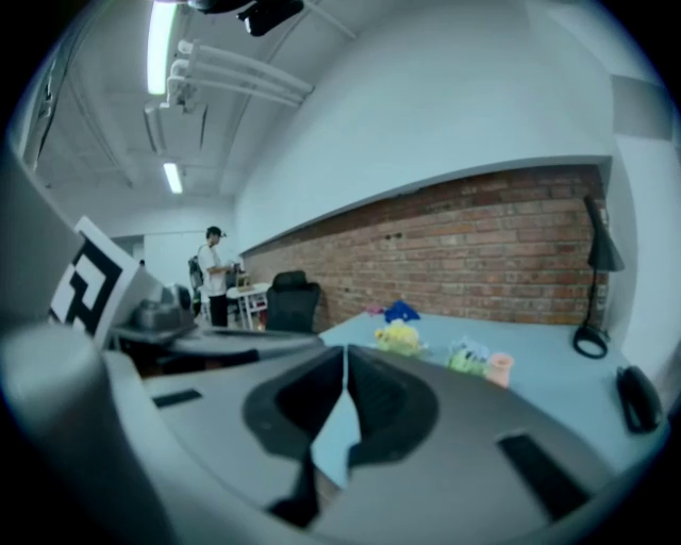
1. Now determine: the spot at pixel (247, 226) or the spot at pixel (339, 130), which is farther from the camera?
It's the spot at pixel (247, 226).
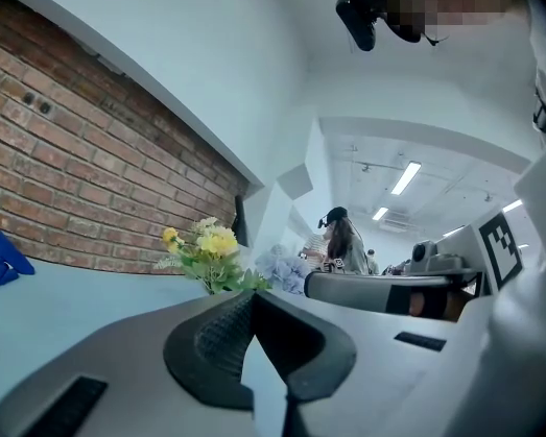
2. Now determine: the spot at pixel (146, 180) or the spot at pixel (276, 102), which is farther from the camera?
It's the spot at pixel (276, 102).
